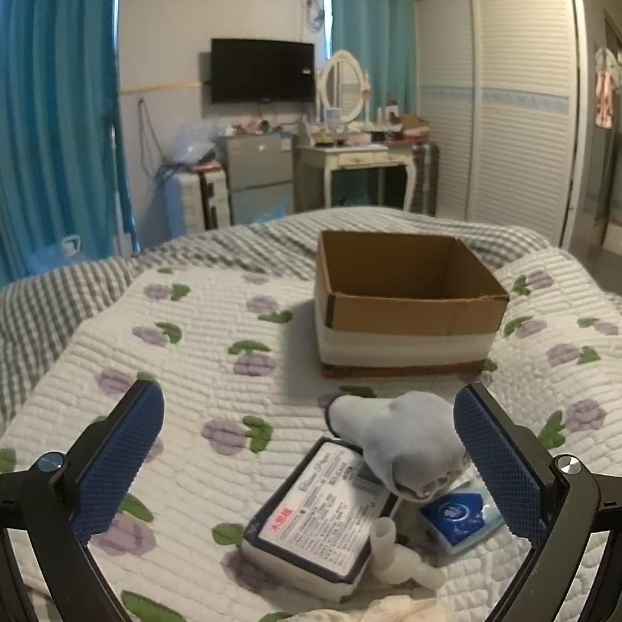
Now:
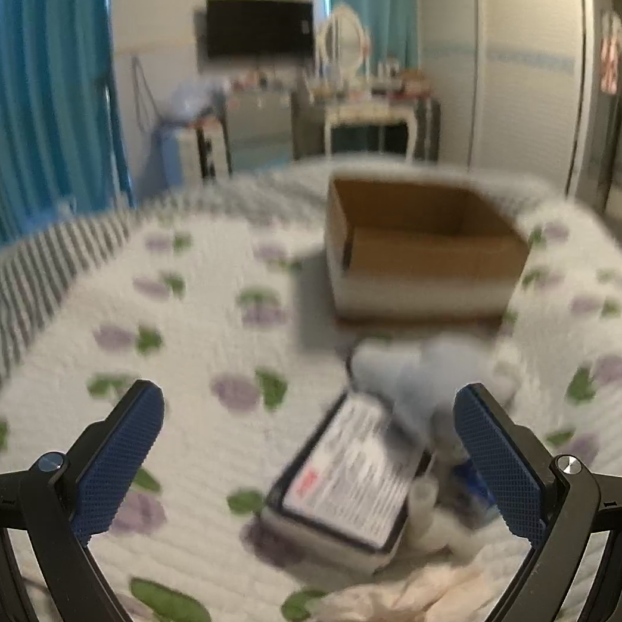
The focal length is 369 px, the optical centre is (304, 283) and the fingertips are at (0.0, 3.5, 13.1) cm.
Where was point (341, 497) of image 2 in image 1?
[310, 533]
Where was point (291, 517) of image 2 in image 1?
[265, 549]
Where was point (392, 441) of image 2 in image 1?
[361, 485]
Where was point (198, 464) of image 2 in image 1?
[187, 499]
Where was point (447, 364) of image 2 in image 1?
[414, 415]
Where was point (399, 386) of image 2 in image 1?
[367, 436]
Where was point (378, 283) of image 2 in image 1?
[361, 334]
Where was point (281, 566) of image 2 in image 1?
[258, 591]
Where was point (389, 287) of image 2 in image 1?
[371, 338]
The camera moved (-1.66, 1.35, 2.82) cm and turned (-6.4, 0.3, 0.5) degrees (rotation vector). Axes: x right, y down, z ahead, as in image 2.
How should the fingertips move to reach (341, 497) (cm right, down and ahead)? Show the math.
Match in image 1: (310, 533)
Lens distortion: too large to triangulate
Depth by eye ≈ 18.6 cm
Right of the camera ≈ 2.1 cm
Down from the camera ≈ 12.3 cm
From the fingertips = (right, down, depth) − fingertips = (2.1, 12.3, 18.6) − (0.0, 3.5, 13.1) = (2.1, 8.8, 5.5) cm
Between the fingers? no
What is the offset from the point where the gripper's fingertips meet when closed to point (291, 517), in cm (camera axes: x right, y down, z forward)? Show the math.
Match in image 1: (265, 549)
Lens distortion: too large to triangulate
Depth by eye ≈ 17.7 cm
Right of the camera ≈ -0.7 cm
Down from the camera ≈ 13.1 cm
From the fingertips = (right, down, depth) − fingertips = (-0.7, 13.1, 17.7) − (0.0, 3.5, 13.1) = (-0.7, 9.6, 4.6) cm
Between the fingers? no
